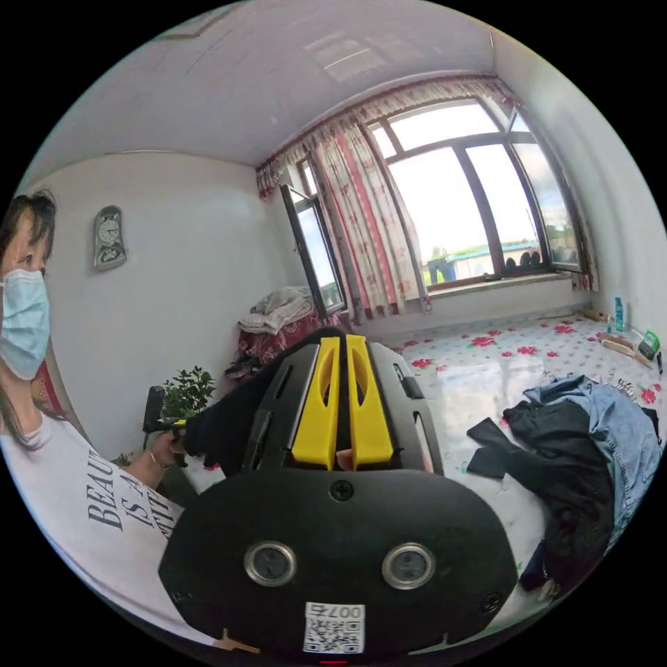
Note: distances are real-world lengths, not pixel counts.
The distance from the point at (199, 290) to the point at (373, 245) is 1.93 m.
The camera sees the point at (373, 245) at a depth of 2.09 m.
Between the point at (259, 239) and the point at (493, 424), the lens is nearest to the point at (493, 424).
